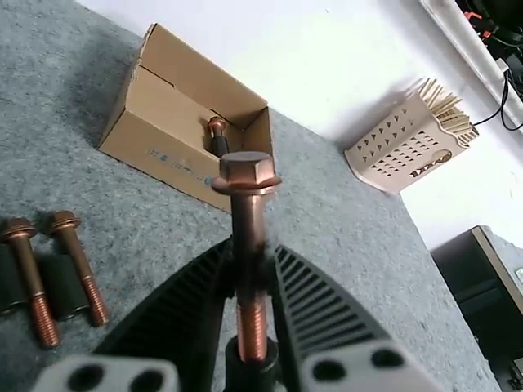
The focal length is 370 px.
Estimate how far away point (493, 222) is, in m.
1.145
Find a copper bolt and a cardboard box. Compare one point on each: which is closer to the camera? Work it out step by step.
Copper bolt: at (17, 233), depth ~ 20.2 cm
Cardboard box: at (173, 90), depth ~ 40.7 cm
Depths: 20.2 < 40.7
Closer to the camera: copper bolt
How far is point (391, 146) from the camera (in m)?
0.602
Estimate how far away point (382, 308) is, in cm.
44.5
